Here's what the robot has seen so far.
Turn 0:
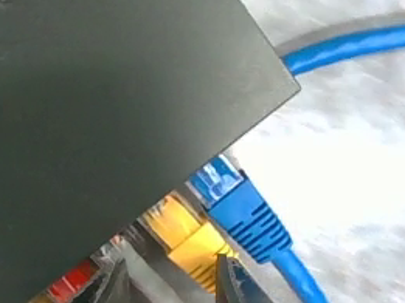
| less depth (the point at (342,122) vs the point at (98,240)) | The point at (98,240). |
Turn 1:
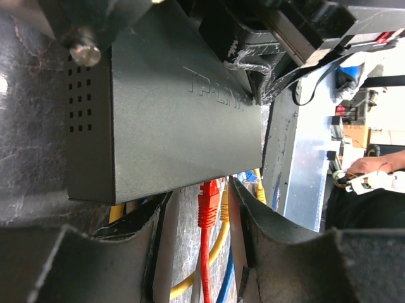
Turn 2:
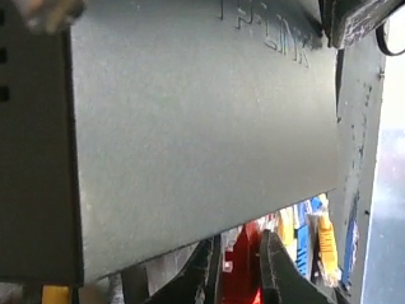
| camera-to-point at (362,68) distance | 13.8 inches. |
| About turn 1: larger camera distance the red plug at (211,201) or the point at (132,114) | The red plug at (211,201). |
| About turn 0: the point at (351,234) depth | 7.0 inches. |
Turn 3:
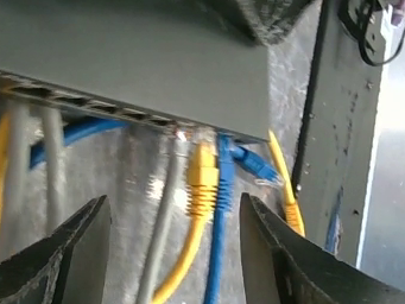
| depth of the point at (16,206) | 5.8 inches. |
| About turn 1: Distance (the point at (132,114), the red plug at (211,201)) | 3.4 inches. |
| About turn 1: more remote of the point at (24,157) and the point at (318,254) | The point at (24,157). |
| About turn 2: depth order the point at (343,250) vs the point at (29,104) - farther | The point at (343,250). |
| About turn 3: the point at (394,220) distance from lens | 18.6 inches. |
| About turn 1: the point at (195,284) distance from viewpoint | 6.8 inches. |
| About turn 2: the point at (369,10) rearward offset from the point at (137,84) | 3.3 inches. |
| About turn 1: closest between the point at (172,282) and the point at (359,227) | The point at (172,282). |
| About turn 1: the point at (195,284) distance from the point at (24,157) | 5.3 inches. |
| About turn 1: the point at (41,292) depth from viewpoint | 1.2 inches. |
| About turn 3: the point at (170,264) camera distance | 8.9 inches. |
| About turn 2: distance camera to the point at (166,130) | 3.5 inches. |
